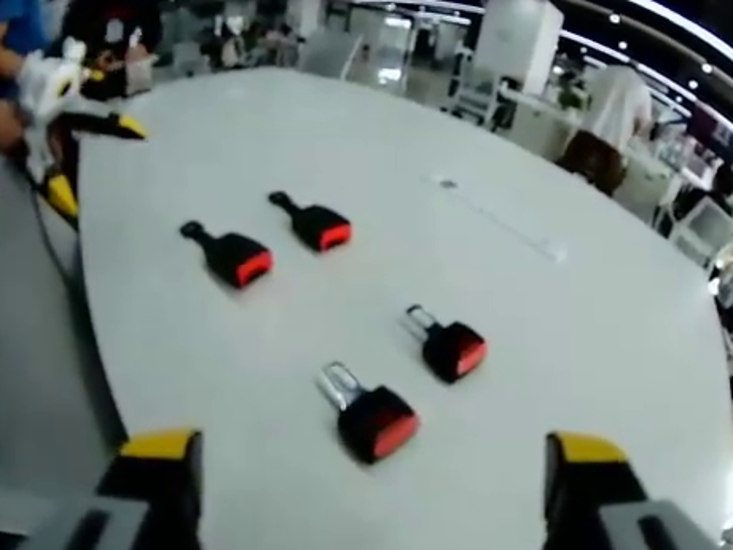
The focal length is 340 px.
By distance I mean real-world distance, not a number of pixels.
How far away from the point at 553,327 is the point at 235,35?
5.651 meters

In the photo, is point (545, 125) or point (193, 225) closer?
point (193, 225)

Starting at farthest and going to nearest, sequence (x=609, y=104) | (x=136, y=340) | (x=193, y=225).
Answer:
(x=609, y=104) > (x=193, y=225) > (x=136, y=340)

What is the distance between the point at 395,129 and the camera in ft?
2.931

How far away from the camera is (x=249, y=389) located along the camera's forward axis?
0.259 metres

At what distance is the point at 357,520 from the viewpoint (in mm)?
192

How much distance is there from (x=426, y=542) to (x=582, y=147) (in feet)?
9.116

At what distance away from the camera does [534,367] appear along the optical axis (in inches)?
12.74

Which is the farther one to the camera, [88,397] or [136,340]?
[136,340]

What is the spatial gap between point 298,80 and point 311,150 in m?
1.063

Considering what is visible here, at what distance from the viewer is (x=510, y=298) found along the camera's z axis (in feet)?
1.329

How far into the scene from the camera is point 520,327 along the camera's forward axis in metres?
0.368

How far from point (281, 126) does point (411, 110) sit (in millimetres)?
567

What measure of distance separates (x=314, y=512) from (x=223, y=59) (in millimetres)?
5592

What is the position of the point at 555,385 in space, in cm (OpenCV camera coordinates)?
(20.5, 11.5, 30.8)

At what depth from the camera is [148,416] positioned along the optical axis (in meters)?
0.217

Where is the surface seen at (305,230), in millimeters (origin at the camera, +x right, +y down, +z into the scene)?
(-75, -55, 408)

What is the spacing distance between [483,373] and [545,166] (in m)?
0.920

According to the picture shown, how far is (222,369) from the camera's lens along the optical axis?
10.56 inches

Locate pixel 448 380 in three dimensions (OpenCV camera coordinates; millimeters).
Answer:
(76, 96, 293)

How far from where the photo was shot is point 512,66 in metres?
3.053

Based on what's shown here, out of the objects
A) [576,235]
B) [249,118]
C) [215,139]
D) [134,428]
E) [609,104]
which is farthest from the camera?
[609,104]

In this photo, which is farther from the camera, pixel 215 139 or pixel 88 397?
pixel 215 139
